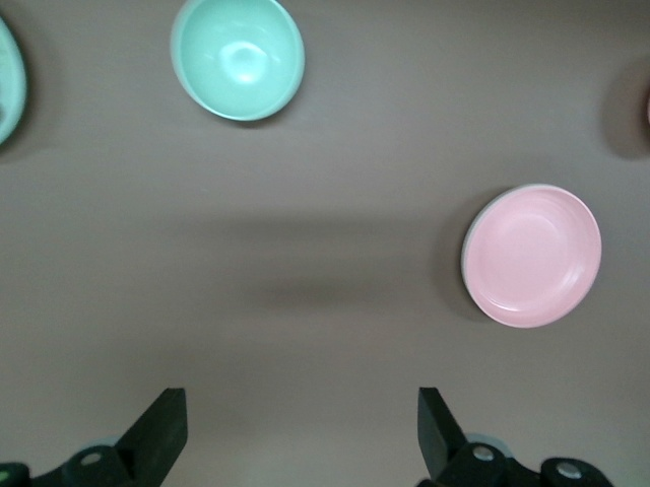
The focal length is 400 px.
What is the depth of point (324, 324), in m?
0.56
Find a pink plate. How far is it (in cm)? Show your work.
Location: (531, 249)
Opposite edges: (480, 307), (583, 204)
Size in pixels = √((583 - 480)² + (307 - 204)²) = 146 px
Actual size ≈ 19.6 cm
Depth = focal length · actual size / size in pixels = 400 · 19.6 / 146 = 53.7 cm
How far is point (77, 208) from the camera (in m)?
0.49
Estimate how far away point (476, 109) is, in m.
0.51
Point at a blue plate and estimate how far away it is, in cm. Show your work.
Location: (238, 51)
Opposite edges: (173, 60), (304, 60)
Size in pixels = 304 - 173 = 131 px
Actual size ≈ 14.1 cm
Depth = focal length · actual size / size in pixels = 400 · 14.1 / 131 = 43.1 cm
